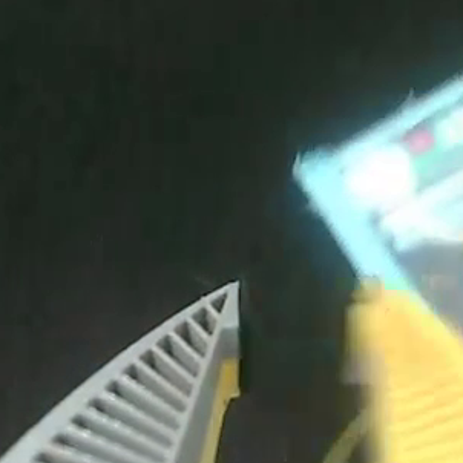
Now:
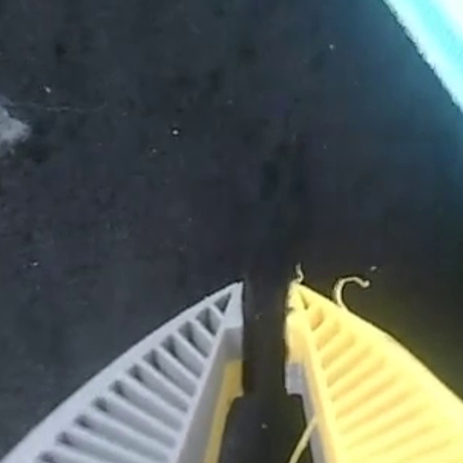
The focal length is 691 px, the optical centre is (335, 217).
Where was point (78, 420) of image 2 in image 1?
on the gripper
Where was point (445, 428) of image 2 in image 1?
on the gripper
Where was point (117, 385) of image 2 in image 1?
on the gripper
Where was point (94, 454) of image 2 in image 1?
on the gripper
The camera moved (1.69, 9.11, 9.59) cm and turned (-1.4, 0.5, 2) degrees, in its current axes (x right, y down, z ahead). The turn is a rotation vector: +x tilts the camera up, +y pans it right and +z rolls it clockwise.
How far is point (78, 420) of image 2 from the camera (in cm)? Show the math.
Same point in image 1: it moves with the camera, so can't triangulate
Depth by eye ≈ 10.3 cm
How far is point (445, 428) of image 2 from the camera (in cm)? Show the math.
Same point in image 1: it moves with the camera, so can't triangulate
Depth by eye ≈ 10.1 cm
